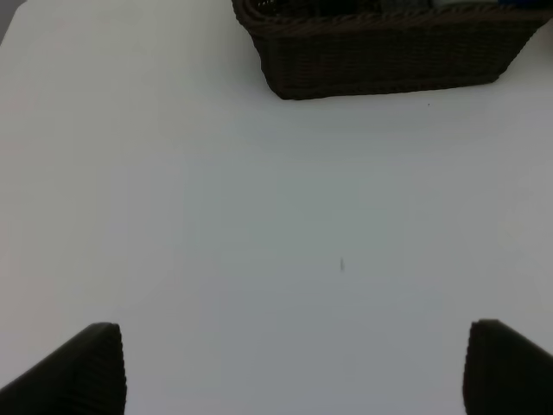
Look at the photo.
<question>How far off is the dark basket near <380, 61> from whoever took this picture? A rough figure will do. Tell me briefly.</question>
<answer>48 cm or so.</answer>
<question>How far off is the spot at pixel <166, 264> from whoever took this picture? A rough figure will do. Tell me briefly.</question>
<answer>42 cm or so.</answer>
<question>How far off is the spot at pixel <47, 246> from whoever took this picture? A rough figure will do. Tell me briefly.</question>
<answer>43 cm or so.</answer>
